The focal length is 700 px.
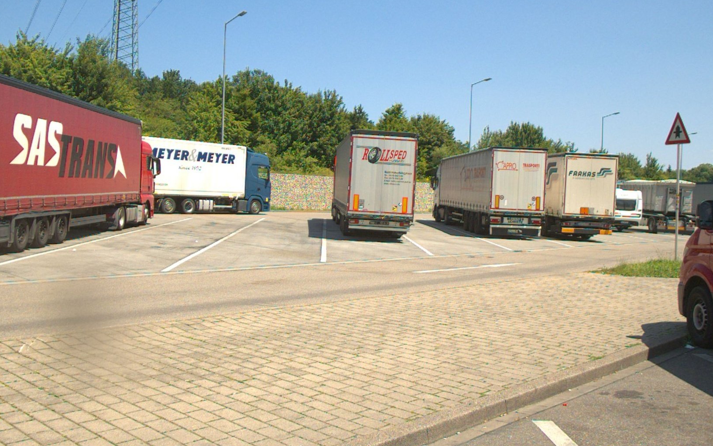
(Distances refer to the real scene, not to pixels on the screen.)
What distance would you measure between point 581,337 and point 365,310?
271cm

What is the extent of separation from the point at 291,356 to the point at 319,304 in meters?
2.92

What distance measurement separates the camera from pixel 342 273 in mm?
15608

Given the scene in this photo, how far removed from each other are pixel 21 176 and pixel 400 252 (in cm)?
1149

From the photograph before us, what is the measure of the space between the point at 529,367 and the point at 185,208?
3623 cm

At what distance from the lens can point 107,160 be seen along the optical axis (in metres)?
23.5

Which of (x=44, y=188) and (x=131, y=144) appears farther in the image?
(x=131, y=144)

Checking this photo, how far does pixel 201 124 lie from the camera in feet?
165

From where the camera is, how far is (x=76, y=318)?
8.62m

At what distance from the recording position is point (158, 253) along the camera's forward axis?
19.0m

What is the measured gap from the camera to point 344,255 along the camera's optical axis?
68.3 feet

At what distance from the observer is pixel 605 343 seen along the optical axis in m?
7.74

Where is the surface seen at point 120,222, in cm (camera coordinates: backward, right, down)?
(-2585, -874, -4)

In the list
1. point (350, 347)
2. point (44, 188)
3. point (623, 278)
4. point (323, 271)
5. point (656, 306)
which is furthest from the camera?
point (44, 188)

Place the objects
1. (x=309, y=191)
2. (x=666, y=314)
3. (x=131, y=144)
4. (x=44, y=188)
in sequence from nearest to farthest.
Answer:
(x=666, y=314), (x=44, y=188), (x=131, y=144), (x=309, y=191)

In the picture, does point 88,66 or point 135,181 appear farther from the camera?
point 88,66

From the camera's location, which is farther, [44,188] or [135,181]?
[135,181]

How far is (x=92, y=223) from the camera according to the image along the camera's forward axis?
23030mm

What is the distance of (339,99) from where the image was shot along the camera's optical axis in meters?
62.7

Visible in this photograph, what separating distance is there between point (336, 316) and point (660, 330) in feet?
12.8

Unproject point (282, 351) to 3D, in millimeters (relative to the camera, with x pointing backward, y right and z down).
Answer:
(-6660, -705, 1152)

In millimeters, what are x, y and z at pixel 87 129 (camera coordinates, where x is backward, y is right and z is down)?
(-21499, -8301, -2755)

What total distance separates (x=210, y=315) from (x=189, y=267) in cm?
803
